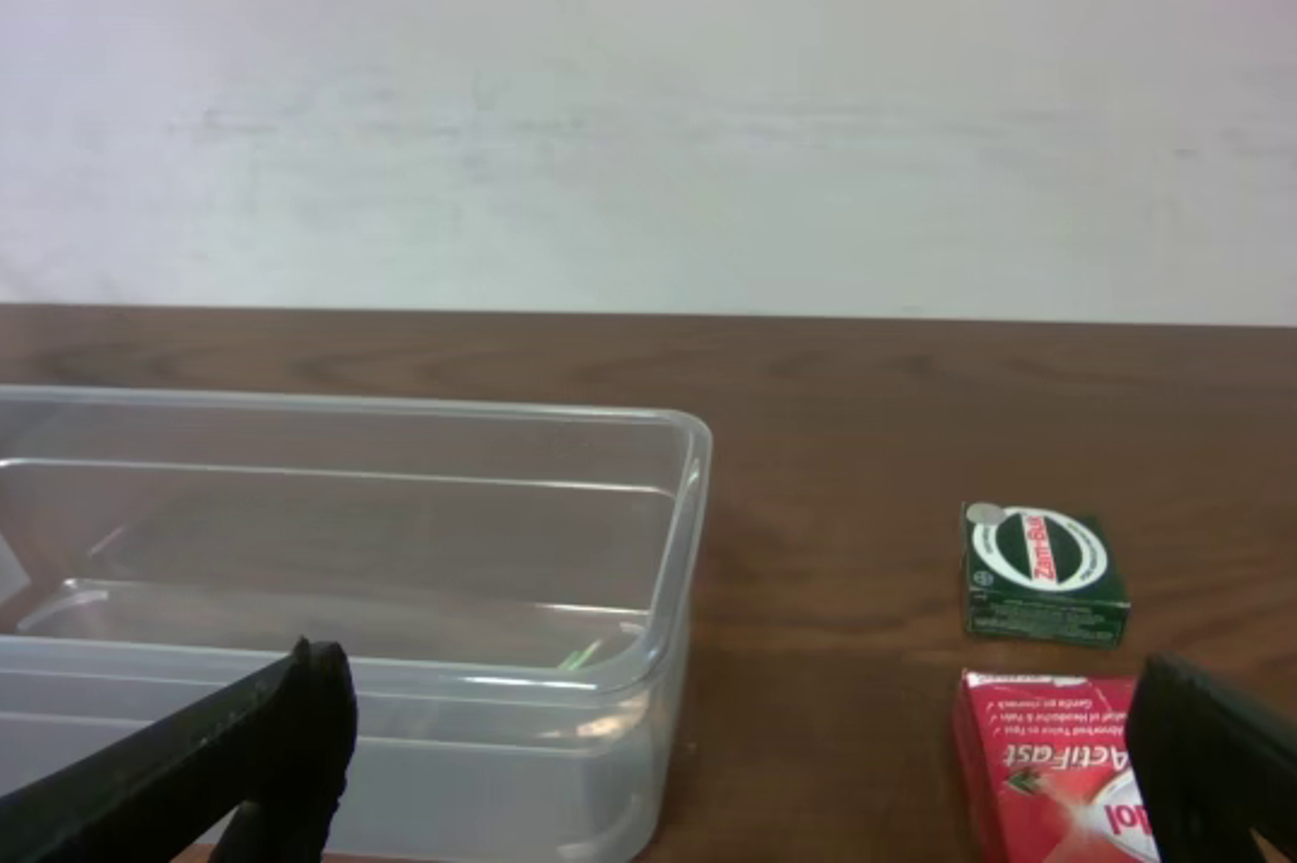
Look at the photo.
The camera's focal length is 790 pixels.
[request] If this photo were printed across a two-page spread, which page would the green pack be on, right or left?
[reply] right
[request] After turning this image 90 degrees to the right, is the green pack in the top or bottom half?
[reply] bottom
